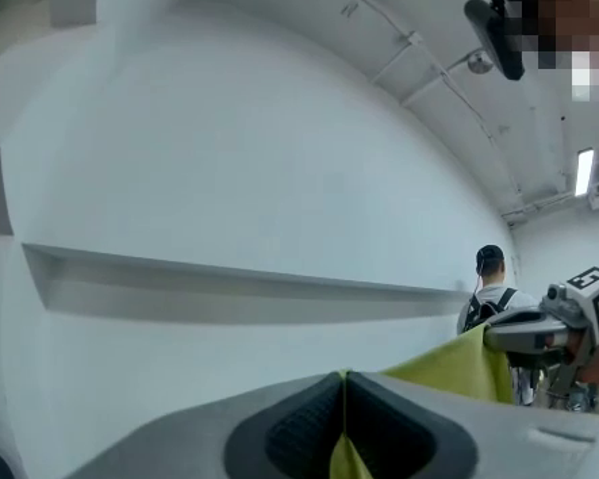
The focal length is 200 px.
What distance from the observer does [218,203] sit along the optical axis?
56.5cm

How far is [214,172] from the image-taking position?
588mm

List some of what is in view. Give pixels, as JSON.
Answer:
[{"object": "lamp", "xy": [584, 172]}]

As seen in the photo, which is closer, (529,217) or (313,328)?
(313,328)

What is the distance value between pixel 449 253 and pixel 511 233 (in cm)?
363.3

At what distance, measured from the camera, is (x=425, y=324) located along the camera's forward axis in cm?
99.1

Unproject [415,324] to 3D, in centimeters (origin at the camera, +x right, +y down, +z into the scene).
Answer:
(64.8, 46.9, 95.6)

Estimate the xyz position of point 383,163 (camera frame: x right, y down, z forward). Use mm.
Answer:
(428, -423, 1020)

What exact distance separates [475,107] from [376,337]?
235.8 centimetres

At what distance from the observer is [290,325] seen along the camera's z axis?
687mm

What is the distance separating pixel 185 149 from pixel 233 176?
0.163 m

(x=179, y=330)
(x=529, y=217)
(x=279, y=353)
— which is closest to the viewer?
(x=179, y=330)

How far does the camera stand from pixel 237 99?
2.353 ft

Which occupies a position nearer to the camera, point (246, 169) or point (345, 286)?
point (246, 169)

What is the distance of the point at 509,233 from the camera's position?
2.665m

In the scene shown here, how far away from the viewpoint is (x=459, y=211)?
1.396 meters

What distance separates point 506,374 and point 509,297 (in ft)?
3.635

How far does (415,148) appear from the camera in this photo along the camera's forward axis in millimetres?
1320
